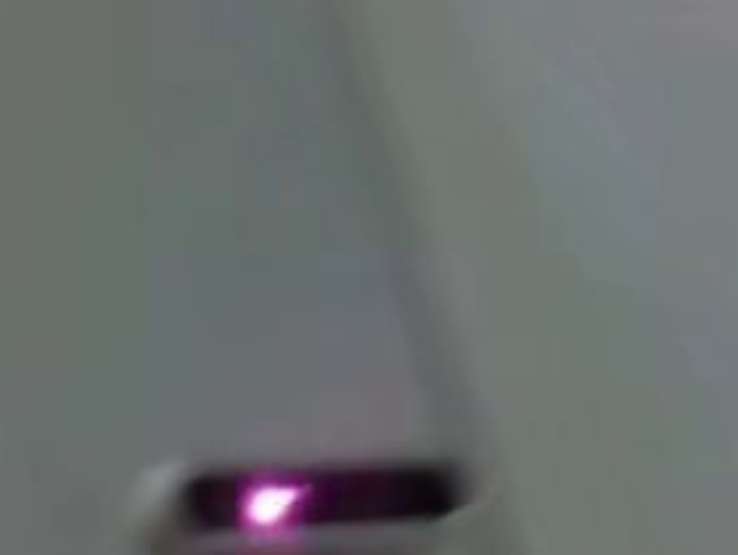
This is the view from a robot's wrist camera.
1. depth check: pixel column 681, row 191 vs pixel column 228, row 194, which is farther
pixel column 228, row 194
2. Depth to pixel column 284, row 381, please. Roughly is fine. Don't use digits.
five feet
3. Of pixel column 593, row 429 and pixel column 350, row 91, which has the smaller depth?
pixel column 593, row 429
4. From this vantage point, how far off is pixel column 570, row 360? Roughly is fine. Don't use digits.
four feet
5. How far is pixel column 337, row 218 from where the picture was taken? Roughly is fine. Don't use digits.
five feet
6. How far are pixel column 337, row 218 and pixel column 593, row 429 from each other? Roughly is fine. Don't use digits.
two feet
